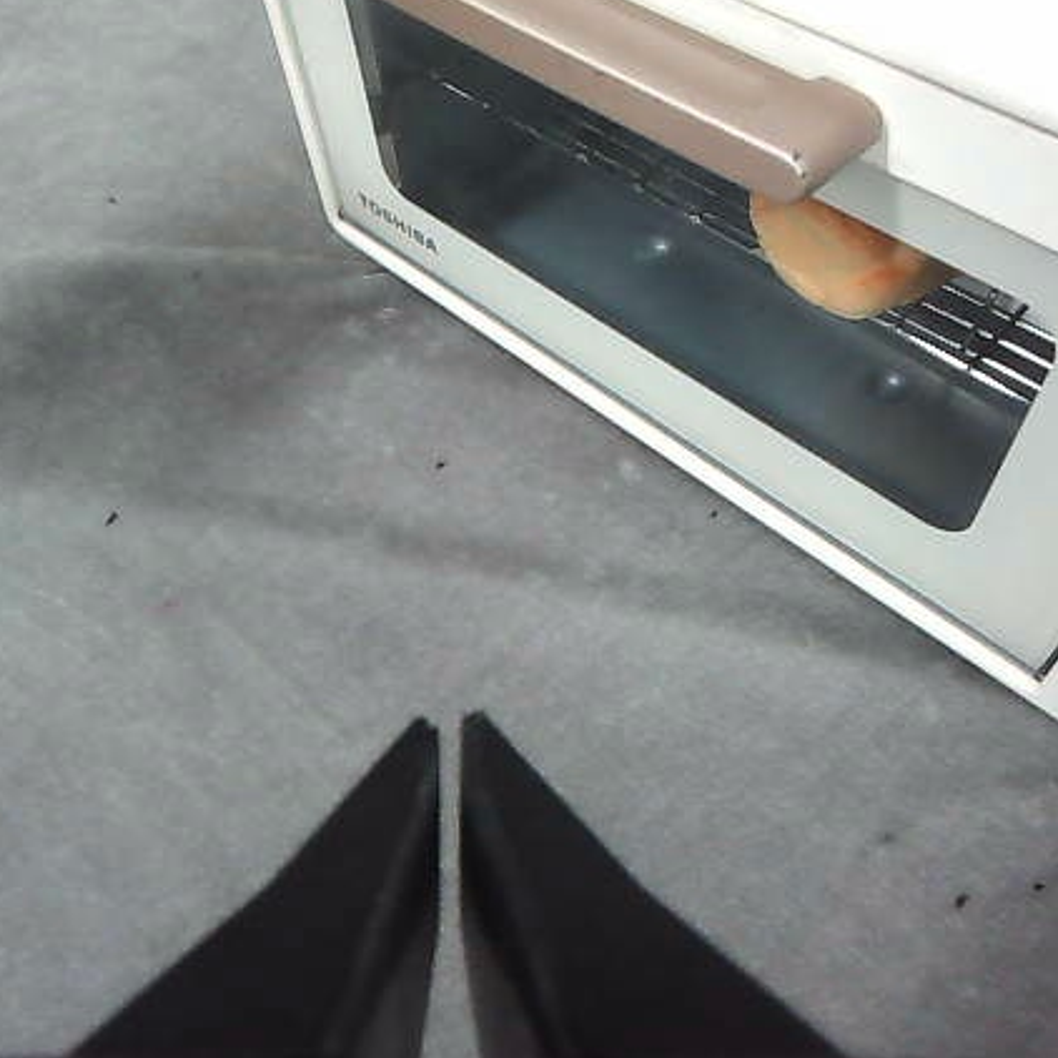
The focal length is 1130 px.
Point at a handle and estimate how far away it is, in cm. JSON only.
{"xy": [770, 129], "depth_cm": 21.9}
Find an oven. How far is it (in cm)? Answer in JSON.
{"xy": [537, 53], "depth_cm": 25.7}
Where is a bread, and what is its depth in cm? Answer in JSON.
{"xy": [833, 259], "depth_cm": 28.8}
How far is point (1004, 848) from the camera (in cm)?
32.3
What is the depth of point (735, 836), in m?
0.334
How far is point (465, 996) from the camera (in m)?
0.318
